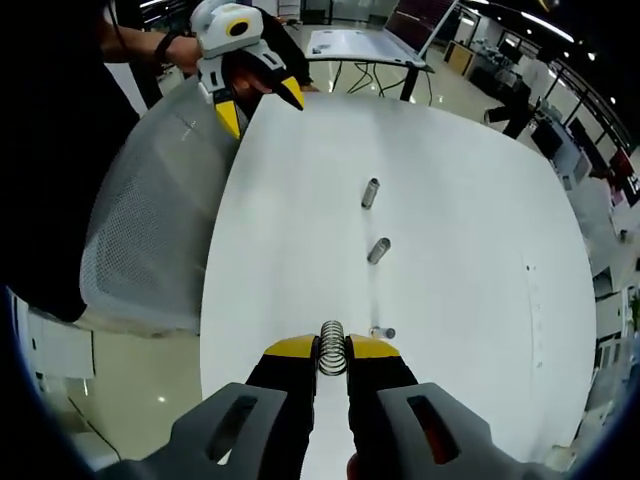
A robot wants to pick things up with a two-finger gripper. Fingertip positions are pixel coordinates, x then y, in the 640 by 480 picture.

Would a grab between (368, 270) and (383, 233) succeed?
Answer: Yes

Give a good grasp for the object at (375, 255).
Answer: [[366, 243], [389, 261]]

